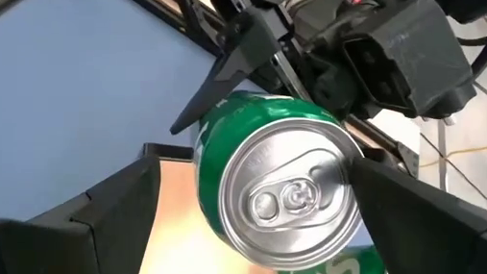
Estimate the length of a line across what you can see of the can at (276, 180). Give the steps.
Actual span ≈ 6.8 cm
Opposite edges: (274, 268), (279, 96)
Span in the image = √((279 - 274)² + (268 - 96)²) = 172 px
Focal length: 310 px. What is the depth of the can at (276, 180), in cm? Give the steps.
Distance from the camera = focal length · actual span / span in the image = 310 · 6.8 / 172 = 12.3 cm
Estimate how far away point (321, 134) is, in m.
0.12
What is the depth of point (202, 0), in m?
0.57
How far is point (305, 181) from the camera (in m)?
0.12
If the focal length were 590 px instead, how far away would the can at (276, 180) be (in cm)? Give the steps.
Distance from the camera = focal length · actual span / span in the image = 590 · 6.8 / 172 = 23.3 cm
